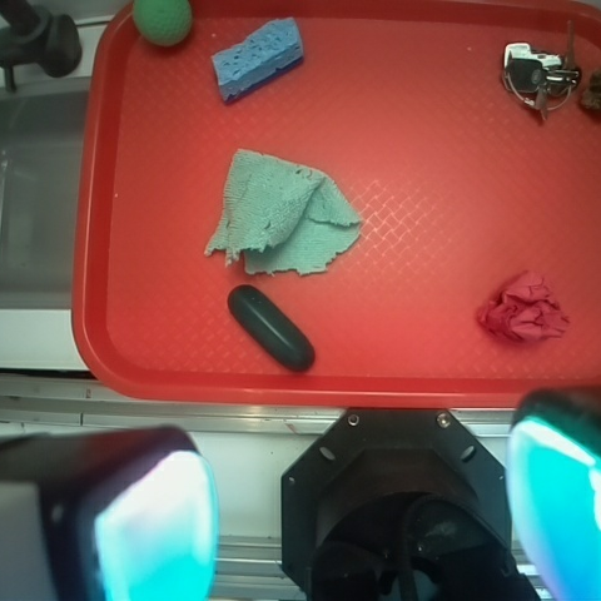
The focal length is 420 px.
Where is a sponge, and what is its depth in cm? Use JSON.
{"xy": [257, 56], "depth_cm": 27.8}
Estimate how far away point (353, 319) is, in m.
0.29
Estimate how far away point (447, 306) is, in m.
0.29
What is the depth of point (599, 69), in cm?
29.4
